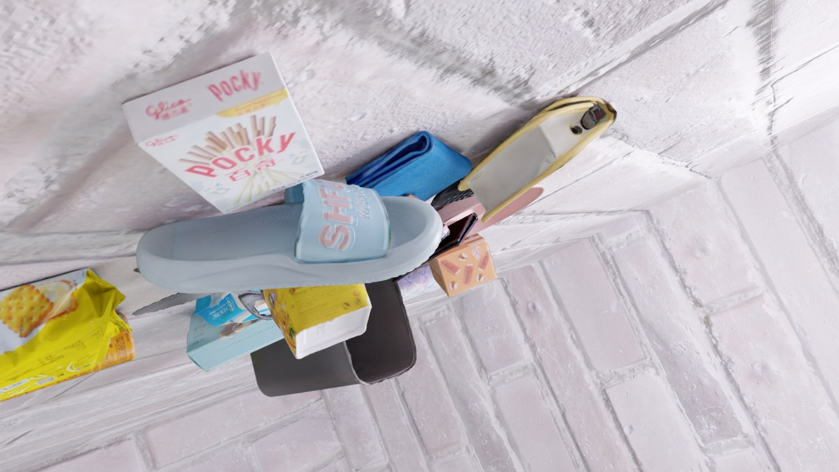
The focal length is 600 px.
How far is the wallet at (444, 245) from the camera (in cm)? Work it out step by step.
Edge pixels: (393, 281), (476, 214)
Real span ~ 14.8 cm
Apparent span = sqrt((476 - 393)**2 + (281 - 214)**2) = 107 px
Distance from the camera = focal length * real span / apparent span = 600 * 14.8 / 107 = 83.0 cm
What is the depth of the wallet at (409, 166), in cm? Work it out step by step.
Edge pixels: (346, 182), (471, 163)
Real span ~ 12.6 cm
Apparent span = sqrt((471 - 346)**2 + (182 - 163)**2) = 126 px
Distance from the camera = focal length * real span / apparent span = 600 * 12.6 / 126 = 60.0 cm
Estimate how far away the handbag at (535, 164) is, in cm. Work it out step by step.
Edge pixels: (474, 196), (603, 99)
Real span ~ 18.1 cm
Apparent span = sqrt((603 - 474)**2 + (196 - 99)**2) = 161 px
Distance from the camera = focal length * real span / apparent span = 600 * 18.1 / 161 = 67.5 cm
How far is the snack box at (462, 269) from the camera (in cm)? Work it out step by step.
Edge pixels: (433, 277), (490, 253)
Real span ~ 10.9 cm
Apparent span = sqrt((490 - 433)**2 + (277 - 253)**2) = 62 px
Distance from the camera = focal length * real span / apparent span = 600 * 10.9 / 62 = 105.5 cm
